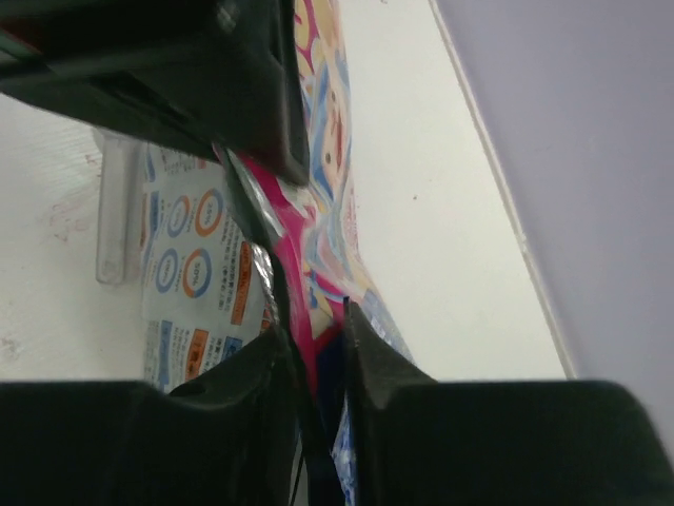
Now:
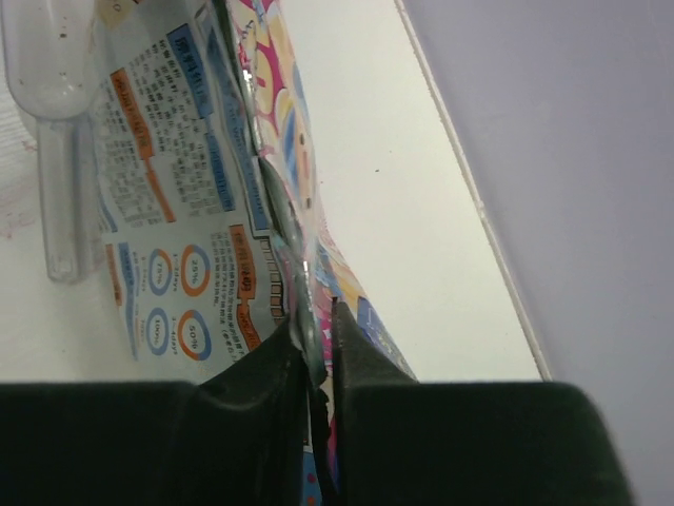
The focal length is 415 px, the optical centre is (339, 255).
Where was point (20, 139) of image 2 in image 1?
[85, 153]
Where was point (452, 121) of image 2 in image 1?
[495, 153]
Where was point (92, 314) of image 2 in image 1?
[131, 317]
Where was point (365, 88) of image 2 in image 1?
[408, 117]
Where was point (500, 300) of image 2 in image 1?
[540, 339]
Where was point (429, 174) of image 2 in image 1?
[468, 204]
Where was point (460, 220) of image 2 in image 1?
[500, 253]
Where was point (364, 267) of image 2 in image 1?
[397, 293]
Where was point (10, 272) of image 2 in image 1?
[64, 272]
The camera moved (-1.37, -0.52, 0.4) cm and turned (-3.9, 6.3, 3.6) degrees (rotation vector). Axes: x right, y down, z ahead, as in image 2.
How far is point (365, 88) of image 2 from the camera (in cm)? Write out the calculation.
Same point in image 1: (408, 117)
Lens distortion: small
Without the rotation = (408, 117) rotated by (3.9, -6.3, -3.6) degrees = (353, 84)
Parallax in x = 353 - 365 = -12 px
Pixels from centre = 353 - 339 = 14 px
Depth = (focal length * move right - pixels from centre * move ahead) / parallax = (415 * (-1.37) - 14 * 0.4) / (-12) = (-568.55 - 5.6) / (-12) = -574.15 / (-12) = 47.8 cm
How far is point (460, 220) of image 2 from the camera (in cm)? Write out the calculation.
Same point in image 1: (500, 253)
Lens distortion: small
Without the rotation = (500, 253) rotated by (3.9, -6.3, -3.6) degrees = (449, 217)
Parallax in x = 449 - 460 = -11 px
Pixels from centre = 449 - 339 = 110 px
Depth = (focal length * move right - pixels from centre * move ahead) / parallax = (415 * (-1.37) - 110 * 0.4) / (-11) = (-568.55 - 44) / (-11) = -612.55 / (-11) = 55.7 cm
